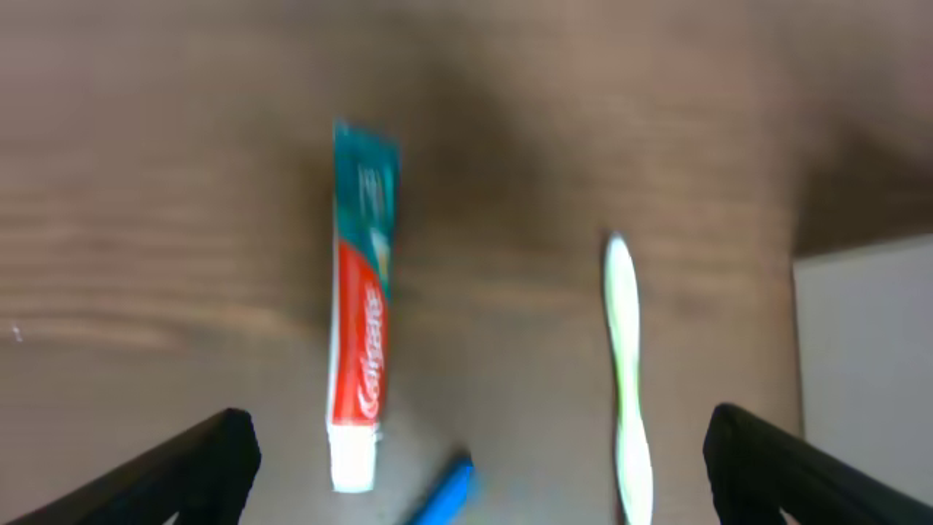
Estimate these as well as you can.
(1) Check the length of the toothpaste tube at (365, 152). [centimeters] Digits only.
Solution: 14.8
